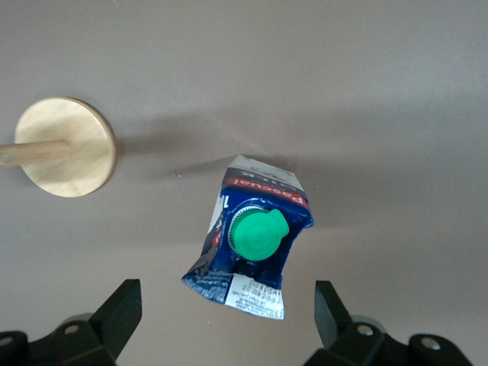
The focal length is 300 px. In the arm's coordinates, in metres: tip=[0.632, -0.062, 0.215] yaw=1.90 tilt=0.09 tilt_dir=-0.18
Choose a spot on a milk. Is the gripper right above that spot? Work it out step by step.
Milk: pixel (255, 235)
Spot straight below the gripper: (229, 289)
Error right in the image ≈ 0.016 m
Error up in the image ≈ 0.032 m
Image right, in the arm's axes = (cos(yaw), sin(yaw)) = (cos(1.90), sin(1.90)) = (-0.323, 0.946)
Image up, in the arm's axes = (-sin(yaw), cos(yaw)) = (-0.946, -0.323)
Move = error right × image right + error up × image up = 0.016 × (-0.323, 0.946) + 0.032 × (-0.946, -0.323) = (-0.035, 0.005) m
Goal = tip + move = (0.632, -0.062) + (-0.035, 0.005) = (0.597, -0.057) m
Length of the move = √((-0.035)² + 0.005²) = 0.035 m
Lined up (within 0.02 m)? 0.035 ≥ 0.02, so no
